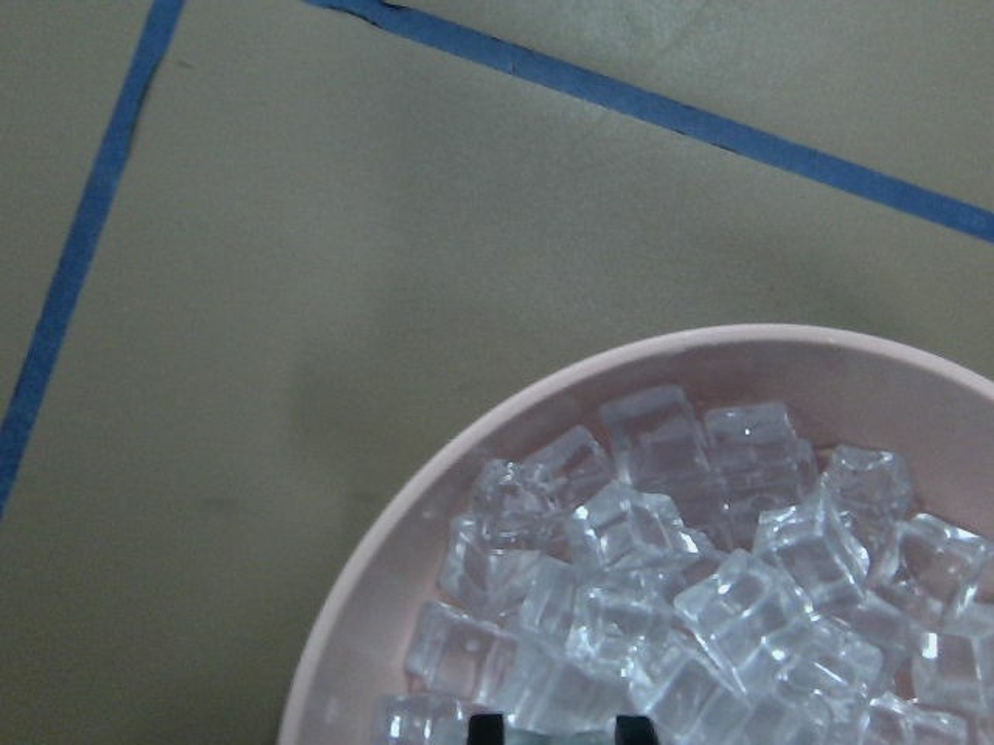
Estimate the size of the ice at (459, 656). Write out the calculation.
True size ≈ 2.8 cm
Edge pixels: (414, 638), (504, 674)
Apparent size = √((504 - 414)² + (674 - 638)²) = 97 px
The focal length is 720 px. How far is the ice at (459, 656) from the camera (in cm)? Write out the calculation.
Distance from the camera = focal length × true size / apparent size = 720 × 2.8 / 97 = 20.8 cm
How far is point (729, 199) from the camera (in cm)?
24.6
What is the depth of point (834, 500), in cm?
19.3
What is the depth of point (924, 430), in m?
0.174
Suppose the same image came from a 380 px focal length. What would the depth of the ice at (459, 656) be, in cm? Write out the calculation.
Distance from the camera = focal length × true size / apparent size = 380 × 2.8 / 97 = 11.0 cm
